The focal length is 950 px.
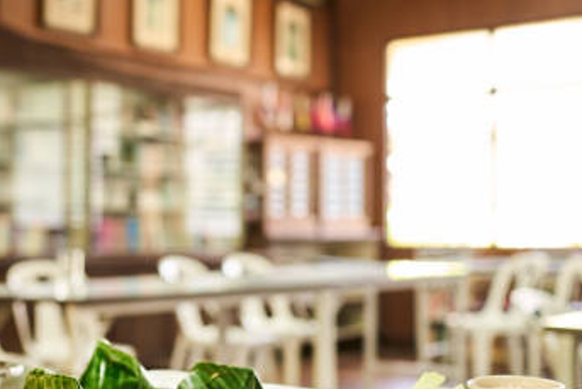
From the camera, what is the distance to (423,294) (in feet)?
21.7

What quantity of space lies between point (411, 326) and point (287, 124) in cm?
216

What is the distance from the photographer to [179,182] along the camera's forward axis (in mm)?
7153

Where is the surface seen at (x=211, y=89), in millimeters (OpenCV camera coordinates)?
(-619, -816, 7358)

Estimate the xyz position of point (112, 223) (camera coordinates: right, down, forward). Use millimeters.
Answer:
(-1249, 202, 6591)

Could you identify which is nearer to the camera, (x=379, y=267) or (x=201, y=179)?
(x=379, y=267)

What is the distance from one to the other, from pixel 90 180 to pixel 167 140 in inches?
35.3

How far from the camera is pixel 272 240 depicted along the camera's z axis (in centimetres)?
773

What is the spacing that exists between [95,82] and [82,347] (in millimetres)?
3066

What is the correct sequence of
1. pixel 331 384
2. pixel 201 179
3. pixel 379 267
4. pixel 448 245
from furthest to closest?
pixel 448 245 → pixel 201 179 → pixel 379 267 → pixel 331 384

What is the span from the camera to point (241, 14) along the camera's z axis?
8087 millimetres

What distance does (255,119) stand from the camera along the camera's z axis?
26.9 ft

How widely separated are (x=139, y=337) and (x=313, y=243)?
211 cm

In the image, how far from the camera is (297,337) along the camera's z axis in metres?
5.56

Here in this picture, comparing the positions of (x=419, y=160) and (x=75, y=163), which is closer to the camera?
(x=75, y=163)

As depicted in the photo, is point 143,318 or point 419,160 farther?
point 419,160

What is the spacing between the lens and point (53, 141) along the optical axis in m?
6.23

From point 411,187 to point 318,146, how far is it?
120 centimetres

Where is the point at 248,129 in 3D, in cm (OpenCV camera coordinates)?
(-36, -55, 805)

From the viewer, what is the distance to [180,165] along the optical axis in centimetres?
715

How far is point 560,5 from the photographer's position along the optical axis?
322 inches

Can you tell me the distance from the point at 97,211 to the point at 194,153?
1.11 meters

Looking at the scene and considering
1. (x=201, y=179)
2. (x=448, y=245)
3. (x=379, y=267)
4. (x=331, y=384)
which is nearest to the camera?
(x=331, y=384)
